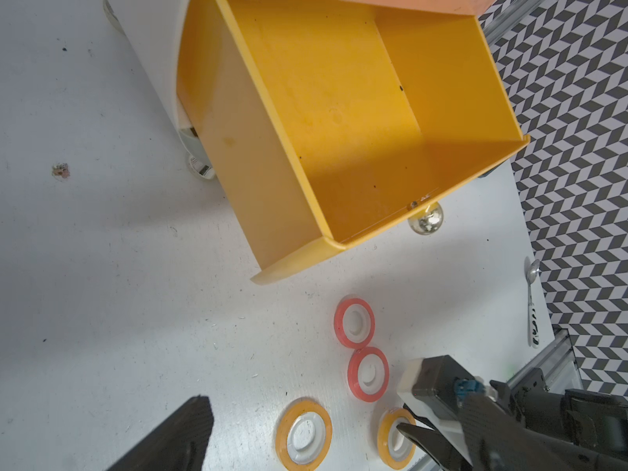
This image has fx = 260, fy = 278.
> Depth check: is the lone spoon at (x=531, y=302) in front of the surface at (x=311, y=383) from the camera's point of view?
No
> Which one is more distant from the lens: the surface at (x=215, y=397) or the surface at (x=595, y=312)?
The surface at (x=595, y=312)
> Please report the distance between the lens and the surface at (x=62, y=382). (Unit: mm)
About 169 mm
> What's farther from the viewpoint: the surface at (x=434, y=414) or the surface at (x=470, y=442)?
The surface at (x=434, y=414)
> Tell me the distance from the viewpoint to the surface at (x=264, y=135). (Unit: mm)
About 100 mm
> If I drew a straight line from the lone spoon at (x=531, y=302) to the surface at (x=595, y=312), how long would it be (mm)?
About 178 mm
